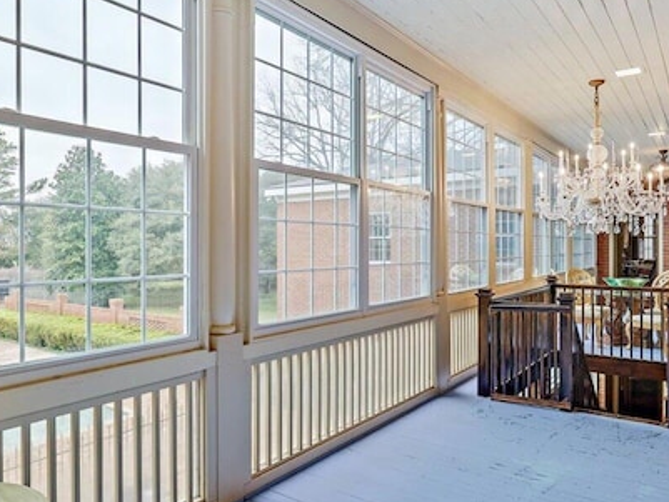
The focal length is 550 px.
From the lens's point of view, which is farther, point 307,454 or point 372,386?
point 372,386

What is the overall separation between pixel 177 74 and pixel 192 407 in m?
1.63

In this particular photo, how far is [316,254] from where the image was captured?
3502mm

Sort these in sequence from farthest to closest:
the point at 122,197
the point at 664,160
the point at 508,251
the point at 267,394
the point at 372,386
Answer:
the point at 664,160
the point at 508,251
the point at 372,386
the point at 267,394
the point at 122,197

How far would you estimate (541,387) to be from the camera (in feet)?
15.8

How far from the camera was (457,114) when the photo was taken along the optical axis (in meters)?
5.45

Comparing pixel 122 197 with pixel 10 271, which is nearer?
pixel 10 271

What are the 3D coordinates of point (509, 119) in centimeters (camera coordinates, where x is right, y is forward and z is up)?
(205, 664, 156)

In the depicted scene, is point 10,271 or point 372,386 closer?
point 10,271

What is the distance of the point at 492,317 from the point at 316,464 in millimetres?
2366

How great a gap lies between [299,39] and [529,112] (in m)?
4.27

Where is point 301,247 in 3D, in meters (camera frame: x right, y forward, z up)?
(-0.21, 3.39, 0.02)

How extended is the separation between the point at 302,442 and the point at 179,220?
1596 mm

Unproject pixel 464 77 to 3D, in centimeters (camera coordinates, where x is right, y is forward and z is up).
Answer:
(123, 534, 166)

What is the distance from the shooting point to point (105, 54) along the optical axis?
7.57 ft

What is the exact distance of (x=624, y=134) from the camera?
26.4 feet

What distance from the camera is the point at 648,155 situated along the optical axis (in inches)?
401

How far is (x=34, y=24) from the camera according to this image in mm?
2034

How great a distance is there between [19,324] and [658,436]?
162 inches

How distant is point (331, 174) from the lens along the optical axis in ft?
11.8

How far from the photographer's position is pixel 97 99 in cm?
227

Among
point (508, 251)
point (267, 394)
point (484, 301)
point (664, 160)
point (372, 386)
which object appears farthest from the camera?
point (664, 160)

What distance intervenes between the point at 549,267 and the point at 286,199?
6.26 meters
